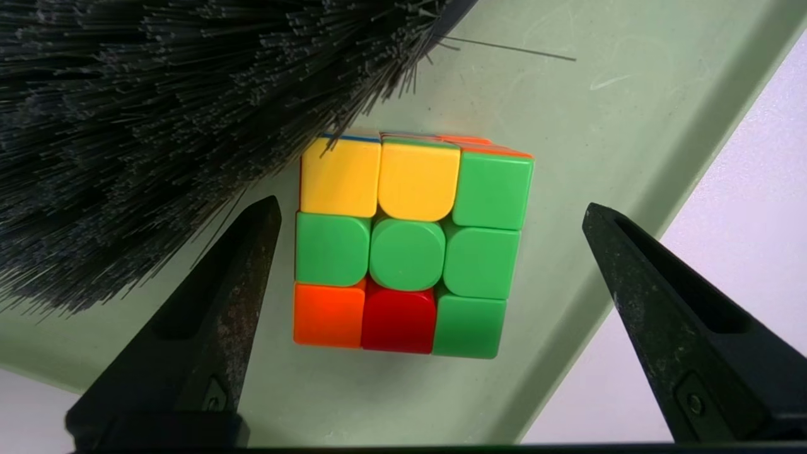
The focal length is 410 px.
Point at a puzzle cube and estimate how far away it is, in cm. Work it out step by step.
Pixel: (399, 311)
Opposite edges: (364, 314), (435, 322)
Span in the image = sqrt((435 - 364)^2 + (322 - 314)^2) = 71 px
Actual span: about 1.9 cm
Depth = focal length * actual span / span in the image = 410 * 1.9 / 71 = 11.0 cm
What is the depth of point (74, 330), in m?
0.163
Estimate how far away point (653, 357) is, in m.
0.090
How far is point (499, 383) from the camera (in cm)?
17.8
